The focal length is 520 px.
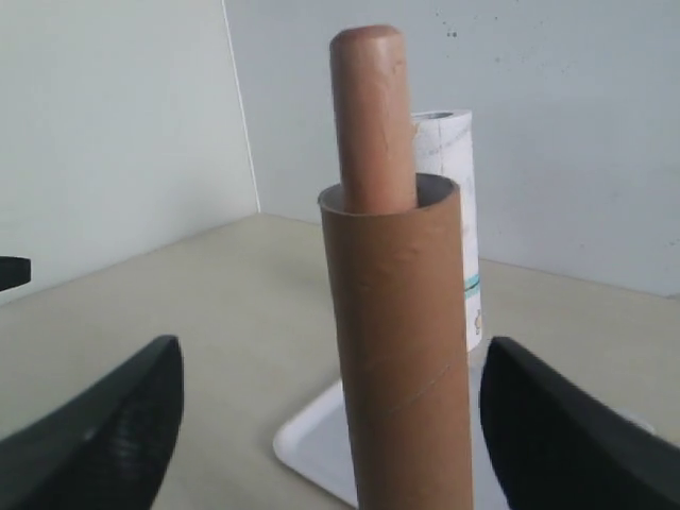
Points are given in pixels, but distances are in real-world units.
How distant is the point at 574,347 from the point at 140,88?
2.732 feet

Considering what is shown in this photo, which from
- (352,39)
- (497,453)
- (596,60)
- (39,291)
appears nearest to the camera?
(497,453)

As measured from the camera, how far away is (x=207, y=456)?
1.514 feet

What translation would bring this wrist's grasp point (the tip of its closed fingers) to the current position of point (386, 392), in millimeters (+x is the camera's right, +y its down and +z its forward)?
(18, 25, 68)

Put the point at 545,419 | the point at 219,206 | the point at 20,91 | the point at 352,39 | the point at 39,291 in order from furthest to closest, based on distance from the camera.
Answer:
the point at 219,206
the point at 39,291
the point at 20,91
the point at 352,39
the point at 545,419

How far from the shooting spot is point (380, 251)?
0.17 m

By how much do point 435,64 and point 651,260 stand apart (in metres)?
0.38

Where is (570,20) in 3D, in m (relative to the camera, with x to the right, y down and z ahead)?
(0.261, -0.240, 0.595)

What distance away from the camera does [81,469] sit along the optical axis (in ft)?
0.23

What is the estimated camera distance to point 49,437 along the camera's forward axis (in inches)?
2.94

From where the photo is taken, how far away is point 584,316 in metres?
0.60

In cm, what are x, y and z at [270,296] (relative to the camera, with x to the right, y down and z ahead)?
(-9.9, 9.2, 76.3)

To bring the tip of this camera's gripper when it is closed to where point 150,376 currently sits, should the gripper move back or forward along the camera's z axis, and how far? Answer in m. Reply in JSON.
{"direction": "back", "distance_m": 0.024}

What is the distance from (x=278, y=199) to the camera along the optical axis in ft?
3.71

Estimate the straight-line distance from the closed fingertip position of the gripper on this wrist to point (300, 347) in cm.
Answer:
50.7

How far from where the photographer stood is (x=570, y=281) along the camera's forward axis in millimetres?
683

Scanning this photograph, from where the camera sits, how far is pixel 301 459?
0.44 meters

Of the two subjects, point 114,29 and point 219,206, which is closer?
point 114,29

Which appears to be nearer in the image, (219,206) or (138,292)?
(138,292)

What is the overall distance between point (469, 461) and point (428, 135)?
0.34 meters

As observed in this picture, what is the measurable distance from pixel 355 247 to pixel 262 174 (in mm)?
995

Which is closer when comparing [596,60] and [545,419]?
[545,419]

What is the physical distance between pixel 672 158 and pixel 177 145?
0.83 metres

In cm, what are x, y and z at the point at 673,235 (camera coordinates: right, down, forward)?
(37.3, 0.2, 58.8)

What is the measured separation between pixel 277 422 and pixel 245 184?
740mm

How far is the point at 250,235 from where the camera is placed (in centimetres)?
106.1

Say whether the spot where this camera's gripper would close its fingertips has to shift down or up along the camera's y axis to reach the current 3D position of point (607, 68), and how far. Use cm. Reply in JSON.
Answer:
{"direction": "up", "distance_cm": 21.4}
